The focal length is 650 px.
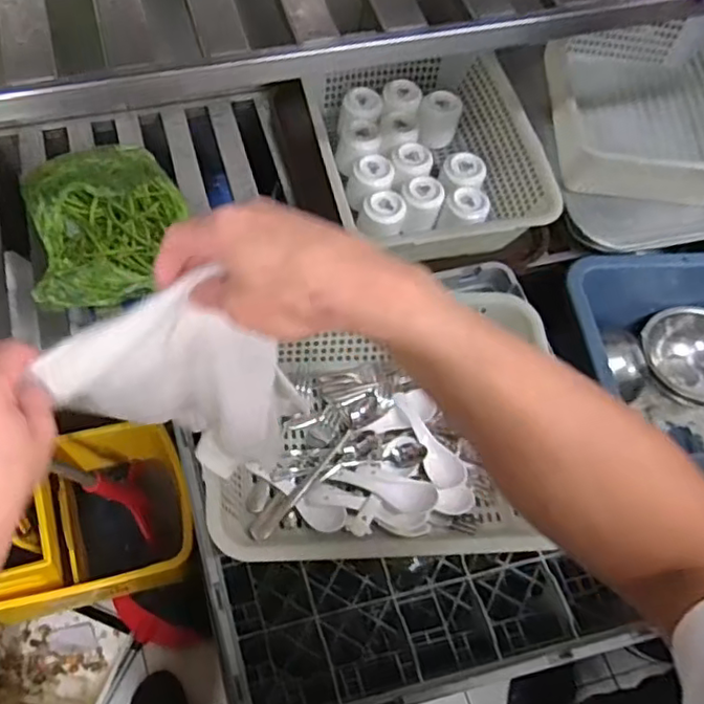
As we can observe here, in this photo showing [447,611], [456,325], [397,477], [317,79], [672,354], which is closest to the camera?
[456,325]

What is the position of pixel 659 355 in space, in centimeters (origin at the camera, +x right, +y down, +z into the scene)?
(47.8, 1.0, 113.8)

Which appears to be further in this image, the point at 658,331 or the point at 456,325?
the point at 658,331

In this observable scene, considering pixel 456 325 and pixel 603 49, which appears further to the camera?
pixel 603 49

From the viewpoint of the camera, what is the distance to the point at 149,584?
125.6 cm

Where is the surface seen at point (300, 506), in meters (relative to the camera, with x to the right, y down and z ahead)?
(-0.066, 0.185, 0.769)

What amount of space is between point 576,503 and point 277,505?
1.566 ft

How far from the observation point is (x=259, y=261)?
32.7cm

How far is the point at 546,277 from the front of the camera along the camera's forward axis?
1008mm

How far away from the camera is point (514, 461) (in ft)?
1.15

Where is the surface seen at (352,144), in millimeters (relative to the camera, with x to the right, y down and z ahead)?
(-8, -311, 1014)

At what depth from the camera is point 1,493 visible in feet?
1.15

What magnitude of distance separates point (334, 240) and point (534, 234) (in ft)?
2.43

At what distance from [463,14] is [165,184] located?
519 mm

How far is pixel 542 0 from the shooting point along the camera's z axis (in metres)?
0.65

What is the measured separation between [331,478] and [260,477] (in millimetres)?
85

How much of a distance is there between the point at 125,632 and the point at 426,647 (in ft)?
2.40

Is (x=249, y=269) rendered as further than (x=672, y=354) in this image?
No

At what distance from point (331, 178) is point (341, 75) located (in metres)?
0.27

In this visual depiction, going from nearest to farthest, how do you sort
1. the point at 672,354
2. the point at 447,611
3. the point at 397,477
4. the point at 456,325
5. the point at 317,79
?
the point at 456,325 → the point at 397,477 → the point at 447,611 → the point at 317,79 → the point at 672,354

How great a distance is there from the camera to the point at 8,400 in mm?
360

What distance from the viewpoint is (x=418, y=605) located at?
96.5 cm

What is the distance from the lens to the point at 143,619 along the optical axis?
125.6cm
